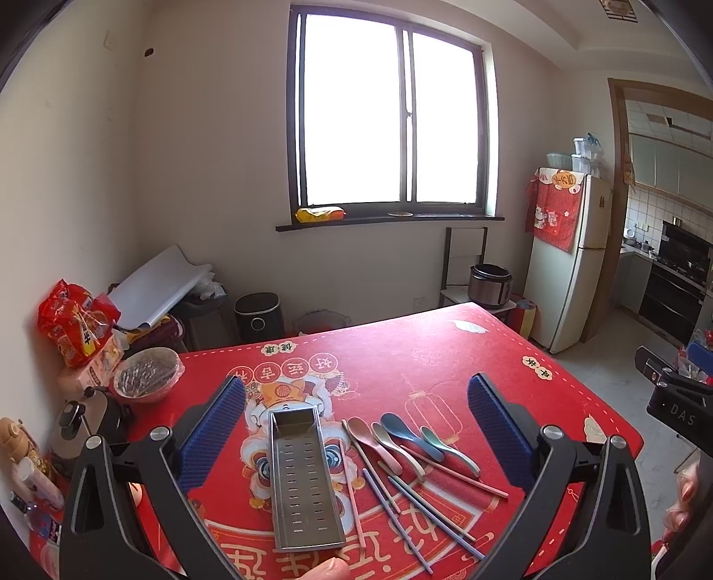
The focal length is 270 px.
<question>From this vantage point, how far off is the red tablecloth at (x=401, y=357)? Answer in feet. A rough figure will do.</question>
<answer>2</answer>
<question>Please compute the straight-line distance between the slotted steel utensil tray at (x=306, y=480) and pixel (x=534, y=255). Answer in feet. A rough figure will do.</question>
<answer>7</answer>
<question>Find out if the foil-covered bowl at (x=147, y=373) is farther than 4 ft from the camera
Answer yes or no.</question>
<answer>no</answer>
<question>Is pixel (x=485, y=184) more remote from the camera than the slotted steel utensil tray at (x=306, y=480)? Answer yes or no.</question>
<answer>yes</answer>
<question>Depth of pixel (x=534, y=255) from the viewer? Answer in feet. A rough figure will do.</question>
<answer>6</answer>
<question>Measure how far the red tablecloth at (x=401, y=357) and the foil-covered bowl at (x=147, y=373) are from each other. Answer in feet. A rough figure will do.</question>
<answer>2</answer>
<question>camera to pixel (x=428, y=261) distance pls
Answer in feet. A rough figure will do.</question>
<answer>6</answer>
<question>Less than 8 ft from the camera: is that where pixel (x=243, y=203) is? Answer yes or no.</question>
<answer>yes</answer>
